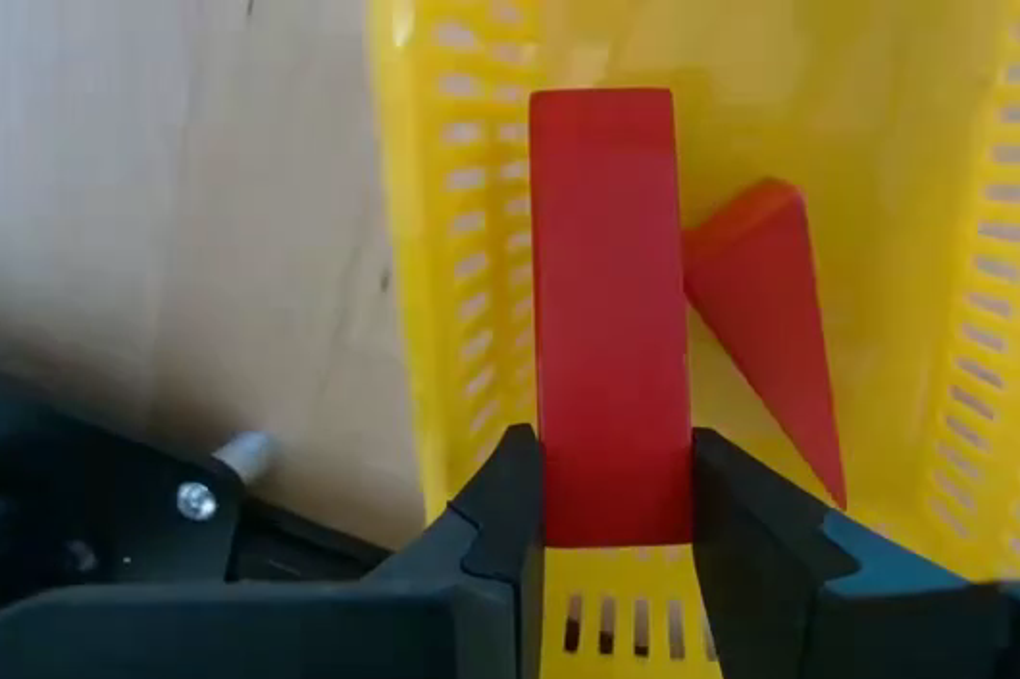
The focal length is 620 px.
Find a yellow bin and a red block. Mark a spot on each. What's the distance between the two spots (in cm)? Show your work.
Yellow bin: pixel (955, 116), depth ~ 12.5 cm
Red block: pixel (609, 249), depth ~ 9.4 cm
Gap in the image plane ~ 8.1 cm
Depth gap = 12.5 - 9.4 = 3.1 cm
Distance = sqrt(gap in the image plane**2 + depth gap**2) = sqrt(8.1**2 + 3.1**2) = 8.7 cm
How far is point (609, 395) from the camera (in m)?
0.093
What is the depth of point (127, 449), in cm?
13.8
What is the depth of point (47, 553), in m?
0.145
